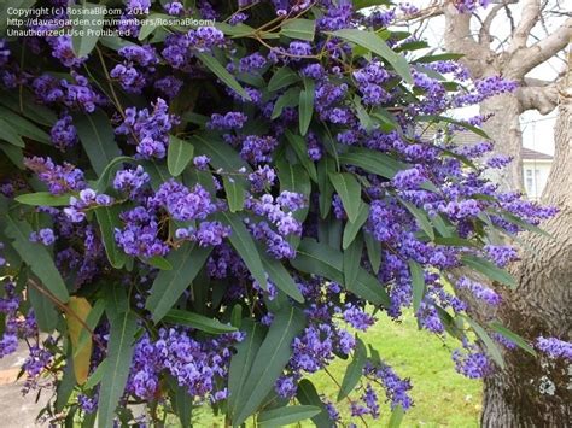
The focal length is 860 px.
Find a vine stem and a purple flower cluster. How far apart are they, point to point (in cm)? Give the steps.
Vine stem: pixel (65, 310), depth ≈ 80.9 cm
Purple flower cluster: pixel (181, 363), depth ≈ 76.3 cm
Gap in the image plane ≈ 12.3 cm
Depth gap = 80.9 − 76.3 = 4.6 cm
Straight-line distance = √(gap in the image plane² + depth gap²) = √(12.3² + 4.6²) = 13.1 cm
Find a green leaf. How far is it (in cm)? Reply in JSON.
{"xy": [334, 270], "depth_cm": 85.9}
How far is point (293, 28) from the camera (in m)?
0.84
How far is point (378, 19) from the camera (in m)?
0.97
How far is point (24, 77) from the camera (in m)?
0.82
